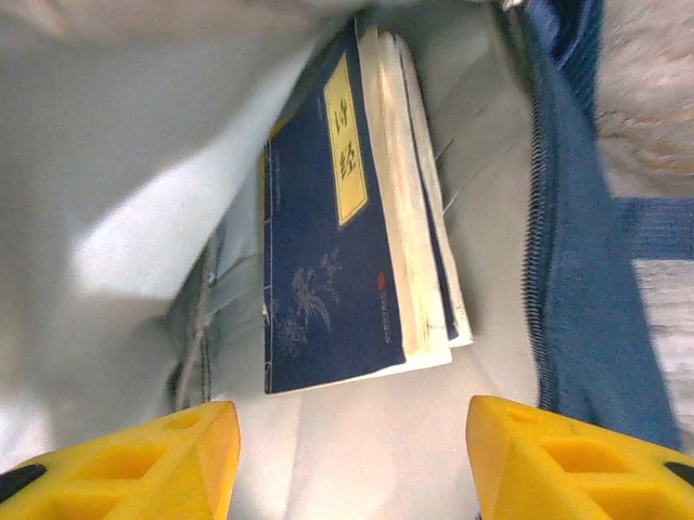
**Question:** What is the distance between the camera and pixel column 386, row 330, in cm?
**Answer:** 18.6 centimetres

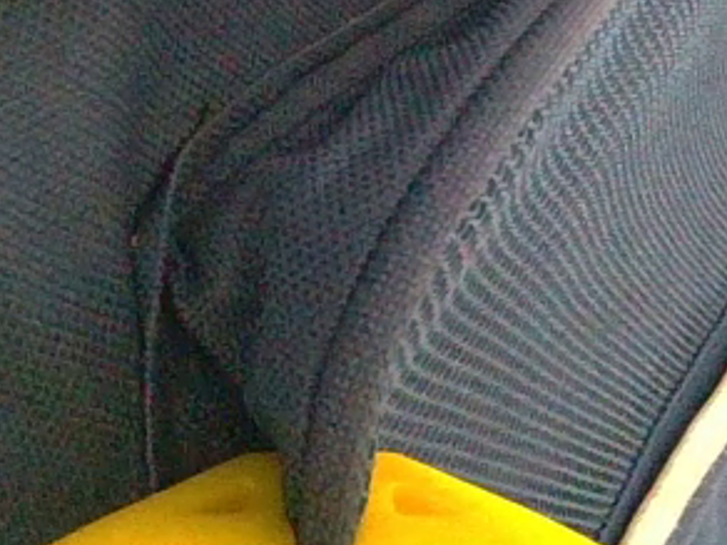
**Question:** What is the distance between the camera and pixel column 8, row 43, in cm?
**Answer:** 7.7 centimetres

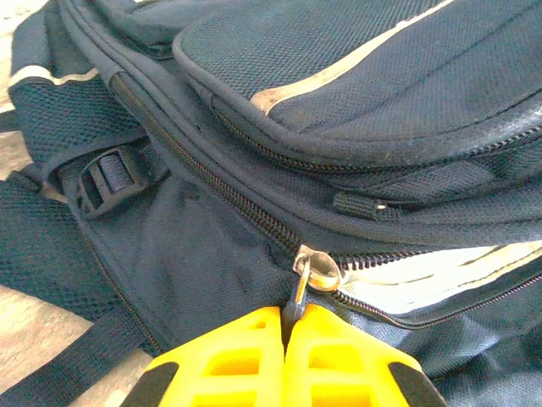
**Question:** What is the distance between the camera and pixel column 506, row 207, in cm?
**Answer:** 8.9 centimetres

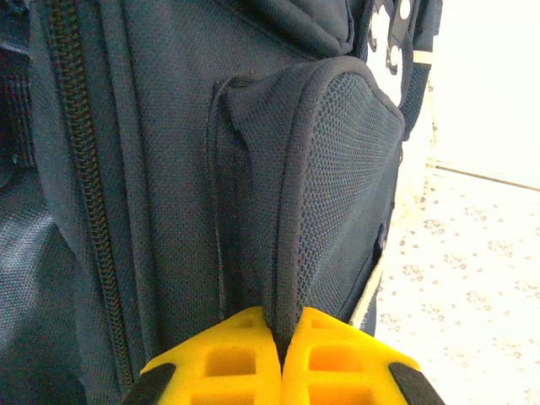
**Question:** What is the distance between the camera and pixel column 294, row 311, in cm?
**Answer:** 7.4 centimetres

